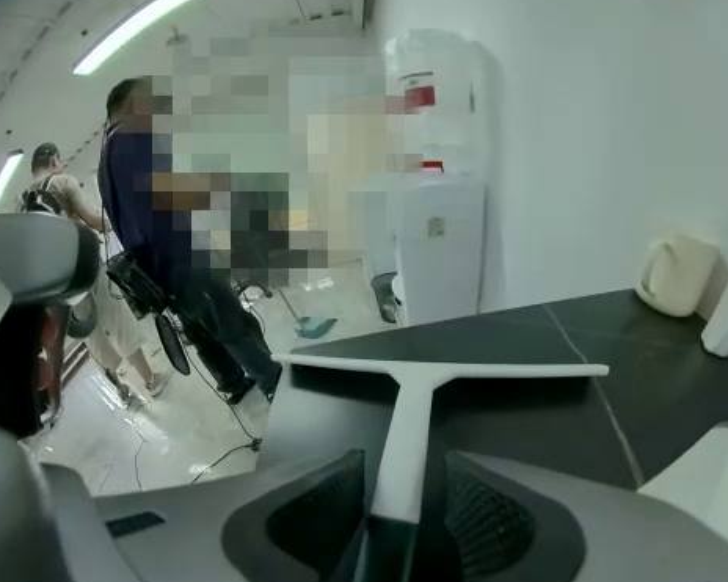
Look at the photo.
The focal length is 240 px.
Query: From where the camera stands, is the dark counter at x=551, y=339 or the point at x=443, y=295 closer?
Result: dark counter at x=551, y=339
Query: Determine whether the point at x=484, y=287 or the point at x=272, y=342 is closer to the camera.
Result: point at x=484, y=287
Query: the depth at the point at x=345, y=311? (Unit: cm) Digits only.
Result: 192.8
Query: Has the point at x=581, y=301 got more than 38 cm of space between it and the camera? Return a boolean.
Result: false
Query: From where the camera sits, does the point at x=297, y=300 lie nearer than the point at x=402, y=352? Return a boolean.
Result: false
